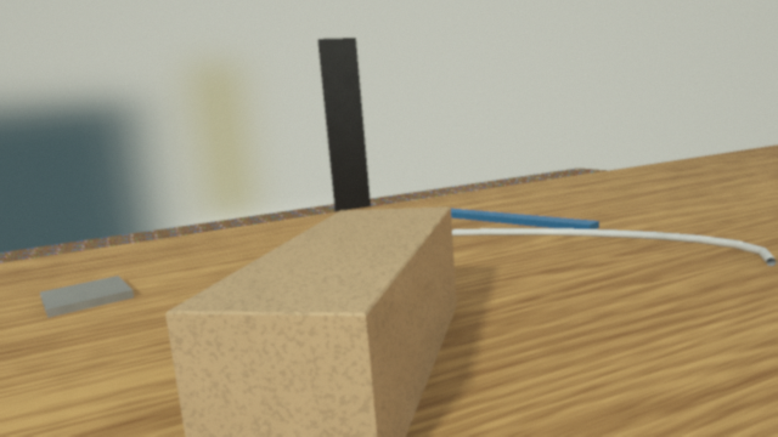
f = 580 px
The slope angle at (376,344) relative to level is 90 degrees.
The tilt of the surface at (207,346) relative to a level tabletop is 90 degrees.
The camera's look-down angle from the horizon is 11 degrees.
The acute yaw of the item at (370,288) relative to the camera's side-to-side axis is 76 degrees.
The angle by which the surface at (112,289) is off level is 2 degrees.
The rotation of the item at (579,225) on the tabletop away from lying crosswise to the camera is 46 degrees.
